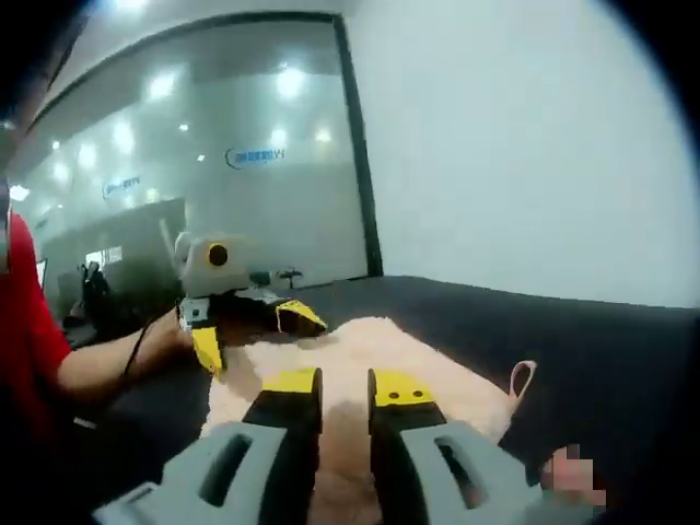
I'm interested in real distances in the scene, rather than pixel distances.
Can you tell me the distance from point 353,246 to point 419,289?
41.2 cm

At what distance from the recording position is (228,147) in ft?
2.380

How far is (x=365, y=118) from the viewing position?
0.888m

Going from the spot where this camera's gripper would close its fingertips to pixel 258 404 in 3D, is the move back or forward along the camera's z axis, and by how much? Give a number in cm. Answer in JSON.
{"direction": "back", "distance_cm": 5.8}

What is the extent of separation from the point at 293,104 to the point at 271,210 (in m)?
0.495

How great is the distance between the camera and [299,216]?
851 millimetres

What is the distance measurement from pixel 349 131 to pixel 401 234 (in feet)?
1.725

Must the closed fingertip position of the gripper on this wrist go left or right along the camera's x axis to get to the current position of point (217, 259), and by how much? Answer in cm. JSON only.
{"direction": "left", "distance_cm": 15.1}

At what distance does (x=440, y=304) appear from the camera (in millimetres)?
421

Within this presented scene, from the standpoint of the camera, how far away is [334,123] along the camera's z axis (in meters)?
0.881

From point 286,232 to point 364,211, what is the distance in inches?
13.23

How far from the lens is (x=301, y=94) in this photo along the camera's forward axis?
81.5 centimetres

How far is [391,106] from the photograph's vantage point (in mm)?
706

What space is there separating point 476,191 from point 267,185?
0.703 metres

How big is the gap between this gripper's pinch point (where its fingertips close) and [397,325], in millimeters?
240

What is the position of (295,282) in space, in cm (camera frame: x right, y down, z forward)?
(-20.2, 7.1, 85.3)

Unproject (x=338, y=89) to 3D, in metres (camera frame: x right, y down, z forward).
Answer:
(-0.053, -0.836, 0.876)

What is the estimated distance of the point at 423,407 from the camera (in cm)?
6.8

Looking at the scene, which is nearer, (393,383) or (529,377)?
(393,383)

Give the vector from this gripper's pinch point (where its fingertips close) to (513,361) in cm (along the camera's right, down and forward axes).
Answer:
(15.1, 4.2, 4.5)

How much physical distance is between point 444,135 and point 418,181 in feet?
0.599

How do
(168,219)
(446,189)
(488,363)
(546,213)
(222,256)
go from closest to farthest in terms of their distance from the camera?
(488,363)
(222,256)
(546,213)
(446,189)
(168,219)

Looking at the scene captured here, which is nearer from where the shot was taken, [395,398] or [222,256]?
[395,398]

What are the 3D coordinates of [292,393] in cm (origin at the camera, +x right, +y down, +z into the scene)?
(-2.2, 5.0, 7.8)

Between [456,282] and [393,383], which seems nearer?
[393,383]

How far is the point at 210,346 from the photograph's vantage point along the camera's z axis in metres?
0.139

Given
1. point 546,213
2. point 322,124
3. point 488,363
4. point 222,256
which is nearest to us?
point 488,363
